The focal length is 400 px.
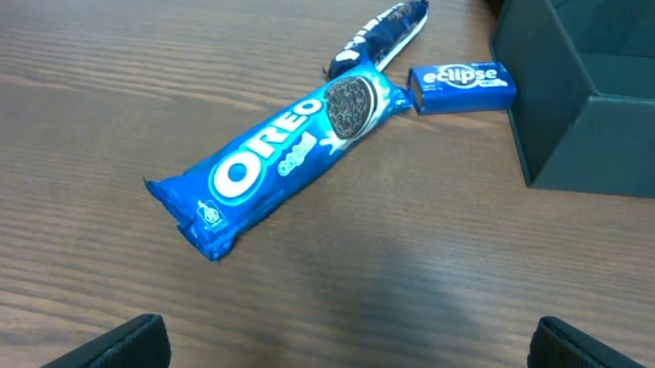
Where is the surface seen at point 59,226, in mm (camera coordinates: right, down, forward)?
(-162, 26, 245)

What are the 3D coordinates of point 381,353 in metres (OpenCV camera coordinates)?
(0.028, 0.086, 0.197)

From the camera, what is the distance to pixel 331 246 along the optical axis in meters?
0.236

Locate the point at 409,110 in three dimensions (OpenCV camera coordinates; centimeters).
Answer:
(6.6, -5.9, 31.5)

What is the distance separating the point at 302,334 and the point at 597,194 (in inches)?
8.60

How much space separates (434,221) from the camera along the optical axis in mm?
248

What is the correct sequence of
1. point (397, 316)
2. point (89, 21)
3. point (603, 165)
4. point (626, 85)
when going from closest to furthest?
point (397, 316), point (603, 165), point (626, 85), point (89, 21)

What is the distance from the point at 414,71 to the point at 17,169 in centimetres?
29.0

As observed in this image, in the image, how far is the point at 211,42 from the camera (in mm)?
372

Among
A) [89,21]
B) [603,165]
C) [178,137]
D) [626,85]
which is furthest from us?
[89,21]

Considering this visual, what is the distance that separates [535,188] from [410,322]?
0.134 m

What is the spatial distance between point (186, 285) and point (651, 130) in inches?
10.86

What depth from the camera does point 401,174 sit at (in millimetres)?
272

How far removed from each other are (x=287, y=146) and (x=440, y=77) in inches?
5.67

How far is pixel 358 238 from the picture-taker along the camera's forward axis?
240mm

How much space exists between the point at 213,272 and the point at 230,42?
23.4cm

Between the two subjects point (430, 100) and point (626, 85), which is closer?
point (430, 100)

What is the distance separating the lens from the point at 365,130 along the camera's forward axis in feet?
0.896

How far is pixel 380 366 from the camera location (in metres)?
0.193

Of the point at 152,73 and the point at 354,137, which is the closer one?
the point at 354,137

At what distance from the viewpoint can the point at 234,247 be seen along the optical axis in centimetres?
23.6

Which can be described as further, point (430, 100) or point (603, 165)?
point (430, 100)

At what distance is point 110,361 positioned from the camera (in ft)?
0.247
